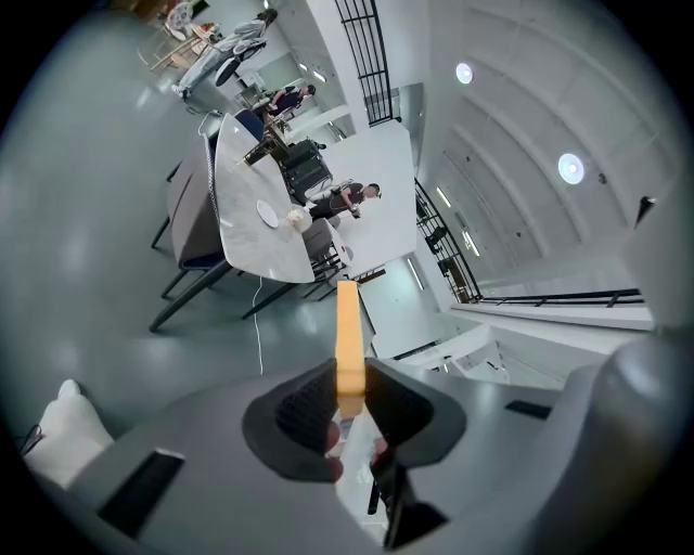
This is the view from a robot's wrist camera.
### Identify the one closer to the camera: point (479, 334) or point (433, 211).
point (479, 334)

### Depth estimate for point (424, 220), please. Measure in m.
4.7

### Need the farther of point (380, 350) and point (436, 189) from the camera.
point (436, 189)

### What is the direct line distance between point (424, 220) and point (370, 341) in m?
4.2

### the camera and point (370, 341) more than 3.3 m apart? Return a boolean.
True

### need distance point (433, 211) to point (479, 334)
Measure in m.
4.4

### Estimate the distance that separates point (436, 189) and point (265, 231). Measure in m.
8.1

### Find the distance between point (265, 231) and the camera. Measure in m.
0.7

